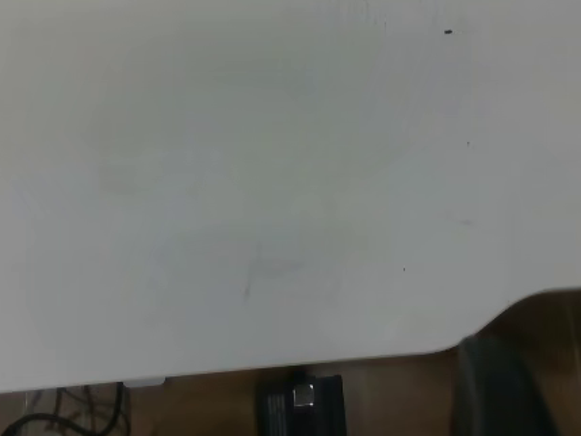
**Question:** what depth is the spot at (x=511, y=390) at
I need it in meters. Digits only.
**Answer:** 0.106

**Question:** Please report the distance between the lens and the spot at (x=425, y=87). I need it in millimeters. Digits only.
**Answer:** 416

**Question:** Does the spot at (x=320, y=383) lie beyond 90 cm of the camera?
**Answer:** yep

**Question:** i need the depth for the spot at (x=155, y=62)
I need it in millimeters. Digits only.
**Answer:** 417

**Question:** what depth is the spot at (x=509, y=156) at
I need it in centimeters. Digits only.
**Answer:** 41.1

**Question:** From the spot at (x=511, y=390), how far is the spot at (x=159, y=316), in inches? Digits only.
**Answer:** 12.0

